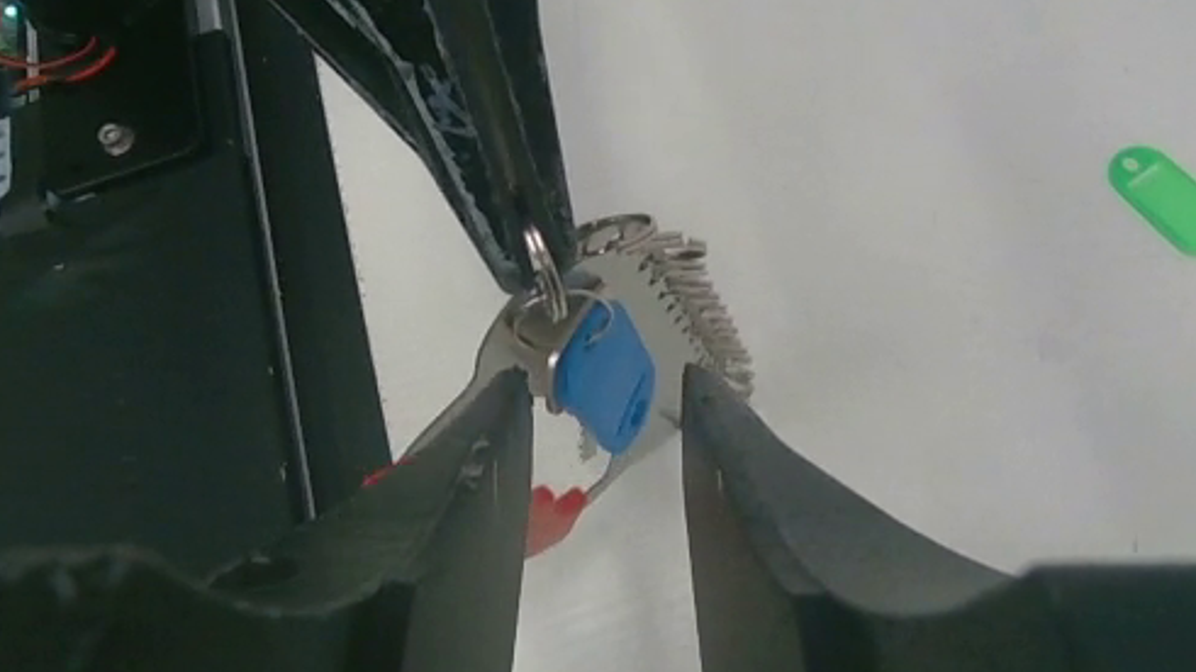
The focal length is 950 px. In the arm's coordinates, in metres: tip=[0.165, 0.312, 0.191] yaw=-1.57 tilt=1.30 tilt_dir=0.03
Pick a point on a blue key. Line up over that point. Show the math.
Blue key: at (602, 381)
Where the gripper would land: (626, 440)
Error right in the picture ≈ -0.003 m
Error up in the picture ≈ 0.008 m
Picture right, in the arm's axes = (cos(yaw), sin(yaw)) = (cos(-1.57), sin(-1.57)) = (0.001, -1.000)
Picture up, in the arm's axes = (-sin(yaw), cos(yaw)) = (1.000, 0.001)
Move = error right × picture right + error up × picture up = -0.003 × (0.001, -1.000) + 0.008 × (1.000, 0.001) = (0.008, 0.003) m
New position = tip + move = (0.165, 0.312) + (0.008, 0.003) = (0.173, 0.315) m
Length of the move = √(0.008² + 0.003²) = 0.009 m
Already lined up (within 0.02 m)? 0.009 < 0.02, so yes
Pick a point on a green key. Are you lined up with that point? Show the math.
Green key: at (1155, 186)
Where the gripper would land: (626, 440)
Error right in the picture ≈ 0.173 m
Error up in the picture ≈ 0.122 m
Picture right, in the arm's axes = (cos(yaw), sin(yaw)) = (cos(-1.57), sin(-1.57)) = (0.001, -1.000)
Picture up, in the arm's axes = (-sin(yaw), cos(yaw)) = (1.000, 0.001)
Move = error right × picture right + error up × picture up = 0.173 × (0.001, -1.000) + 0.122 × (1.000, 0.001) = (0.122, -0.173) m
New position = tip + move = (0.165, 0.312) + (0.122, -0.173) = (0.287, 0.139) m
Length of the move = √(0.122² + (-0.173)²) = 0.212 m
Lined up (within 0.02 m)? 0.212 ≥ 0.02, so no
